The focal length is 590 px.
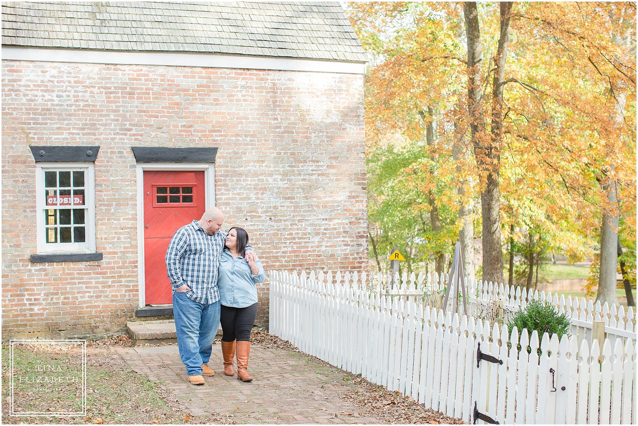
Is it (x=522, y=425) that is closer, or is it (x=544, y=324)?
(x=522, y=425)

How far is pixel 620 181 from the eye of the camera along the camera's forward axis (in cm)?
1244

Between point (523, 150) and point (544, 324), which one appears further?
point (523, 150)

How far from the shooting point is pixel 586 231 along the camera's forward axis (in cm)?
1747

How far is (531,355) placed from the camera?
4.84 metres

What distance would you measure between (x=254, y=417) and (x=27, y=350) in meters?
4.55

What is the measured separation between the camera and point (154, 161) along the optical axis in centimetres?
968

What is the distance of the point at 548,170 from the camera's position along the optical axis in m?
13.2

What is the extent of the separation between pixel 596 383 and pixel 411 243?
1824 cm

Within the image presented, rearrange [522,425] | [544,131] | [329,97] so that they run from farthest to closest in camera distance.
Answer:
[544,131] > [329,97] > [522,425]

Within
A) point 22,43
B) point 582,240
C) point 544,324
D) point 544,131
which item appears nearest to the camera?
point 544,324

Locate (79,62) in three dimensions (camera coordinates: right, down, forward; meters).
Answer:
(-3.77, -2.37, 9.34)

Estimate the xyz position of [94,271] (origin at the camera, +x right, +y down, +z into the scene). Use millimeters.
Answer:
(-3550, 930, 9398)

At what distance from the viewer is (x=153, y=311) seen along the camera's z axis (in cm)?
962

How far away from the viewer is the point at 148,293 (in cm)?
984

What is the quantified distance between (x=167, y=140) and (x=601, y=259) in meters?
13.4

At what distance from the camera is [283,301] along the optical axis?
9.43 meters

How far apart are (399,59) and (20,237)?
31.1 feet

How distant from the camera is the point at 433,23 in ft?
54.0

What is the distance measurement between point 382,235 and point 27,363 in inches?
705

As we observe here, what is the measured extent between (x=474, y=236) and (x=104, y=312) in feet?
47.4

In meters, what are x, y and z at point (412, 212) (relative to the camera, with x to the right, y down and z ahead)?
(3.30, -0.01, 20.94)

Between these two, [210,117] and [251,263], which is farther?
[210,117]
